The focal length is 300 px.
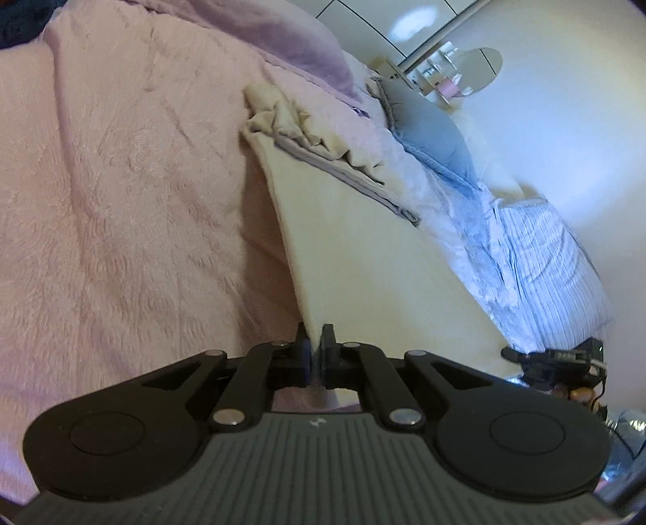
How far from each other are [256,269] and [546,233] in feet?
4.246

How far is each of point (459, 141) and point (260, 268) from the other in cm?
96.1

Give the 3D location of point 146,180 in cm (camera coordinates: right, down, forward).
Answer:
(-15.5, -7.4, 22.9)

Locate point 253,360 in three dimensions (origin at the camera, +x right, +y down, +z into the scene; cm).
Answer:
(-2.1, 3.1, 9.1)

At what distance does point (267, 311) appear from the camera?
9.69 inches

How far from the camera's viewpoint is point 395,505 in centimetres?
3.7

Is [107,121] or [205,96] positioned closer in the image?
[107,121]

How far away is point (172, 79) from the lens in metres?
0.325

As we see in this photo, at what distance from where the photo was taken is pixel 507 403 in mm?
58

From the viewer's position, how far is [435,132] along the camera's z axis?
0.872 meters

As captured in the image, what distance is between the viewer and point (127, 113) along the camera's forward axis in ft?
0.823

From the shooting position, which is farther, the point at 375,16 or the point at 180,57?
the point at 375,16

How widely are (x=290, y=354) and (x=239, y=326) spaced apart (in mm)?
127

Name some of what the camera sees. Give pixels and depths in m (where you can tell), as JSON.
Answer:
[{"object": "pink blanket", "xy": [120, 182], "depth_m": 0.208}, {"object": "cream cloth", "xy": [363, 259]}, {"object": "purple blanket", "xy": [299, 45], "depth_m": 0.581}, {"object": "blue-grey pillow", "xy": [428, 126], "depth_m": 0.867}]

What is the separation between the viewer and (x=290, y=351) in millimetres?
108

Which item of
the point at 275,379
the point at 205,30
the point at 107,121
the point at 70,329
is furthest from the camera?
the point at 205,30

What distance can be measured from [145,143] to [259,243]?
0.525 ft

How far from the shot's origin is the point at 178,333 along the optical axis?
184 millimetres
